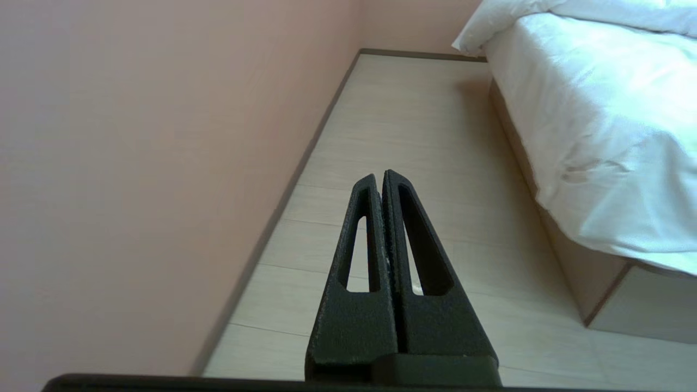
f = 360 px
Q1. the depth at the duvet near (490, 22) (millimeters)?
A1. ~1332 mm.

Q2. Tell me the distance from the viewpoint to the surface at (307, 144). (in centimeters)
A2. ~143 cm.

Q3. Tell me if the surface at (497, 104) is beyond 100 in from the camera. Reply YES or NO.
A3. NO.

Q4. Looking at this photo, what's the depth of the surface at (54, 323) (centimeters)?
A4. ~40 cm.

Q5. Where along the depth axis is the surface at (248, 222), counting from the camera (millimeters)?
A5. ~928 mm.

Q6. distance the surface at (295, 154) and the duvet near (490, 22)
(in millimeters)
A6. ~885 mm.

